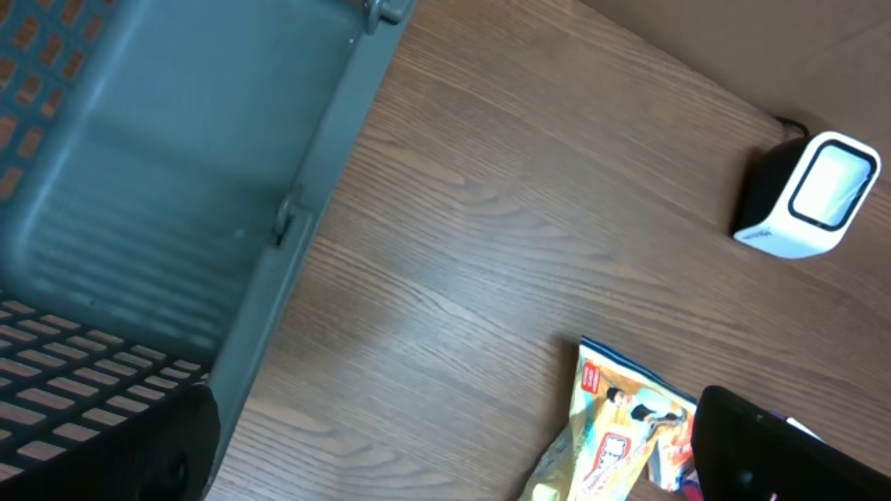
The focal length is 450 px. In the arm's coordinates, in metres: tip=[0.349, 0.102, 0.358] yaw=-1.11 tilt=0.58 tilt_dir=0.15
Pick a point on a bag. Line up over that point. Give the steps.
Bag: at (620, 432)
Spot straight below the gripper: (374, 319)
Gap right in the image ≈ 0.228 m
Gap up in the image ≈ -0.102 m
Image right, in the arm's axes = (cos(yaw), sin(yaw)) = (cos(-1.11), sin(-1.11)) = (0.445, -0.896)
Image up, in the arm's axes = (-sin(yaw), cos(yaw)) = (0.896, 0.445)
Move = gap right × image right + gap up × image up = 0.228 × (0.445, -0.896) + (-0.102) × (0.896, 0.445) = (0.010, -0.250) m
Goal = tip + move = (0.349, 0.102) + (0.010, -0.250) = (0.359, -0.148) m
Distance to move = √(0.010² + (-0.250)²) = 0.250 m
Lined up already (within 0.02 m)? 0.250 ≥ 0.02, so no
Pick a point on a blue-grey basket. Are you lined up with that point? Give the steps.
Blue-grey basket: at (183, 209)
Spot straight below the gripper: (374, 319)
Gap right in the image ≈ -0.173 m
Gap up in the image ≈ 0.098 m
Image right, in the arm's axes = (cos(yaw), sin(yaw)) = (cos(-1.11), sin(-1.11)) = (0.445, -0.896)
Image up, in the arm's axes = (-sin(yaw), cos(yaw)) = (0.896, 0.445)
Move = gap right × image right + gap up × image up = -0.173 × (0.445, -0.896) + 0.098 × (0.896, 0.445) = (0.011, 0.199) m
Goal = tip + move = (0.349, 0.102) + (0.011, 0.199) = (0.360, 0.301) m
Distance to move = √(0.011² + 0.199²) = 0.199 m
Lined up (within 0.02 m)? 0.199 ≥ 0.02, so no
